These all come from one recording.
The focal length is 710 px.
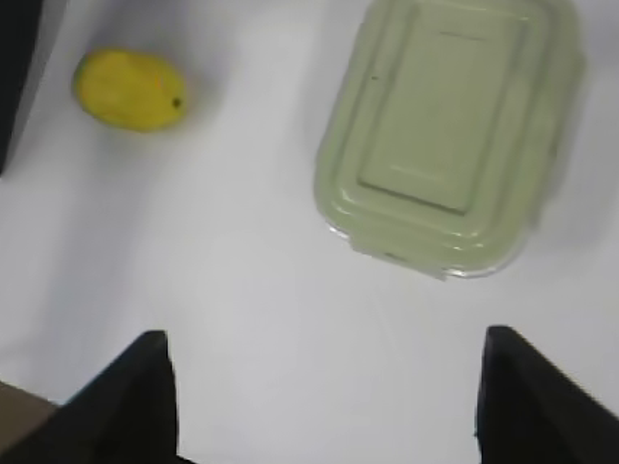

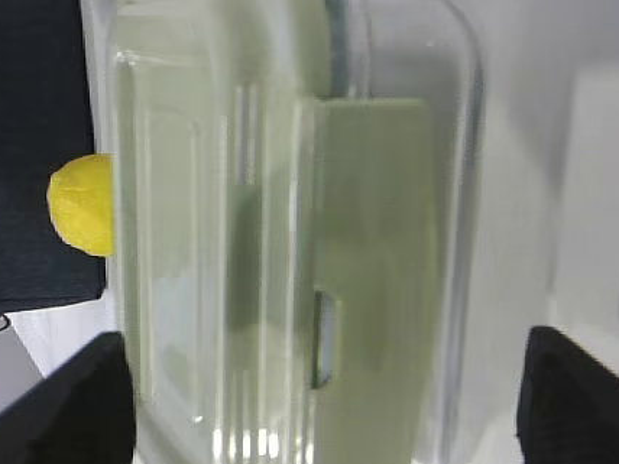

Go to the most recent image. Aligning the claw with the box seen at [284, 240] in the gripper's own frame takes 0.006 meters to the left and 0.019 meters up.
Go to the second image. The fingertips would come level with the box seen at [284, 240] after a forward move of 0.015 meters.
